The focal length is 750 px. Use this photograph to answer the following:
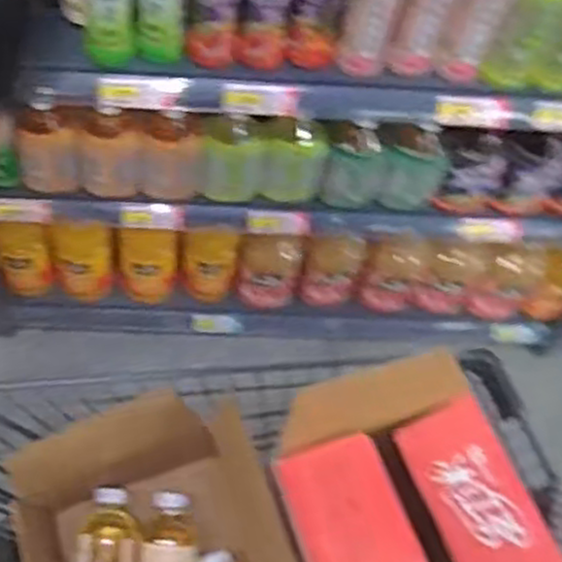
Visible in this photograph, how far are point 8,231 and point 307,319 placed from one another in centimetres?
62.2

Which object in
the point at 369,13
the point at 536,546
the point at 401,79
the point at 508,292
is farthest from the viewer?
the point at 508,292

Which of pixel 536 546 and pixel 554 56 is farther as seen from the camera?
pixel 554 56

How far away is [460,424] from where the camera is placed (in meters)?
0.79

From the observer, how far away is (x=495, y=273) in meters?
1.47

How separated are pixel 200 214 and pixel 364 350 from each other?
0.56m

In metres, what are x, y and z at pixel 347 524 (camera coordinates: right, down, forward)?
(0.059, 0.219, 0.721)

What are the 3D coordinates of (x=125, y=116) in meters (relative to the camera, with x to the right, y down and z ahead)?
(-0.232, -0.246, 1.081)

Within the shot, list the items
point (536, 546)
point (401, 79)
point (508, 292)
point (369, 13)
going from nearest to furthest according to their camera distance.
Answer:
point (536, 546) < point (369, 13) < point (401, 79) < point (508, 292)

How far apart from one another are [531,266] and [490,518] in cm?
82.8

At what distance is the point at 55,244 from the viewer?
138.5 cm

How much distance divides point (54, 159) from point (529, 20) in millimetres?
699

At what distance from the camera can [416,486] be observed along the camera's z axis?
785 mm

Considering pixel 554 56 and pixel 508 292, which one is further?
pixel 508 292

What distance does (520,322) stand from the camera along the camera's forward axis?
5.422 ft

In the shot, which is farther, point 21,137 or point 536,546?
point 21,137

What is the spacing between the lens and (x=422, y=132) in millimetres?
1111

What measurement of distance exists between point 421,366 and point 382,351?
2.815 feet

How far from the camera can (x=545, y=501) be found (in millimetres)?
853

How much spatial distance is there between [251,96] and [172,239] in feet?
1.72

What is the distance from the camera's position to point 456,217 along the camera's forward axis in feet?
4.27

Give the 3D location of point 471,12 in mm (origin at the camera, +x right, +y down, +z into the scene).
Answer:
(237, -338, 930)

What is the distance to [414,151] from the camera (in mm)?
1141
